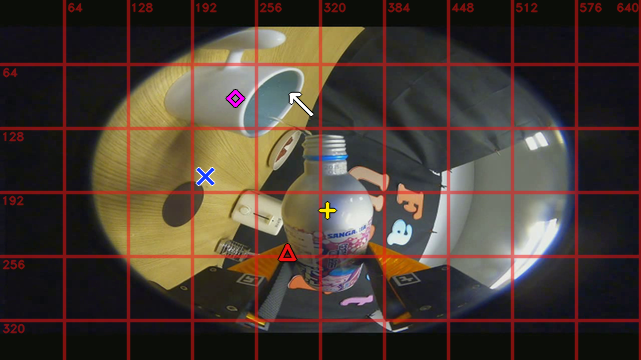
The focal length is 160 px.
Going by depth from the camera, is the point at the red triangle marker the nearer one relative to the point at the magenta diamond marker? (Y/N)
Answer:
N
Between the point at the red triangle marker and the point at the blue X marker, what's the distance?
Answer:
8.2 inches
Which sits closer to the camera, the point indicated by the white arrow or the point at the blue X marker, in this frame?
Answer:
the point indicated by the white arrow
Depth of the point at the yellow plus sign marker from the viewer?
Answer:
3.7 inches
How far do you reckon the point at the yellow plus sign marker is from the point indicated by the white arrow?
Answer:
4.3 inches
